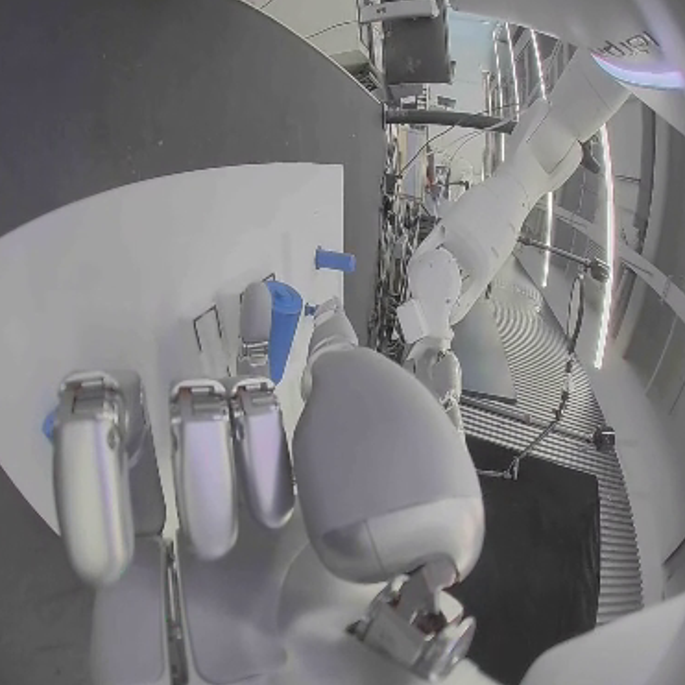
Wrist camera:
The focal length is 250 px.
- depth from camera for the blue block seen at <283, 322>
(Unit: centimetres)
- I'd estimate 16.7 centimetres.
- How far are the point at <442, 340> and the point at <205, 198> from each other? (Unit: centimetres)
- I'd say 34.4 centimetres.
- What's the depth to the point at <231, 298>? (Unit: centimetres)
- 16.3 centimetres from the camera.
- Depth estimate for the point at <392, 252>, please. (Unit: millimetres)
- Roughly 695 millimetres from the viewpoint.
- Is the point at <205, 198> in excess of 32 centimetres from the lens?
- No
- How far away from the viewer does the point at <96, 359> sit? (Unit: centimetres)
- Approximately 7.9 centimetres.
